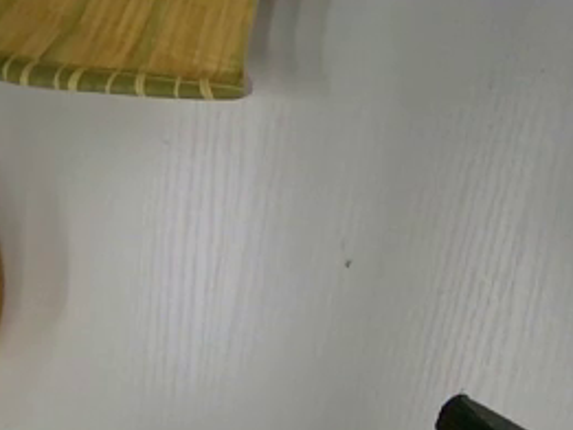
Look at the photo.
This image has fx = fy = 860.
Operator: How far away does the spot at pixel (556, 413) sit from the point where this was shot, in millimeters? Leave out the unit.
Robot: 298
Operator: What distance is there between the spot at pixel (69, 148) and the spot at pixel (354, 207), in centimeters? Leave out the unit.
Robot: 14.1
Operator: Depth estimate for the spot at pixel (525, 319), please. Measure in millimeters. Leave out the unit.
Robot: 300
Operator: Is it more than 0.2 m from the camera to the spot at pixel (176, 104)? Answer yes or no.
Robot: Yes.
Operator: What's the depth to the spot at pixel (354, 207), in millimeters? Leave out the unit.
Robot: 326
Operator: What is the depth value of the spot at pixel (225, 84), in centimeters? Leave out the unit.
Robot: 31.1
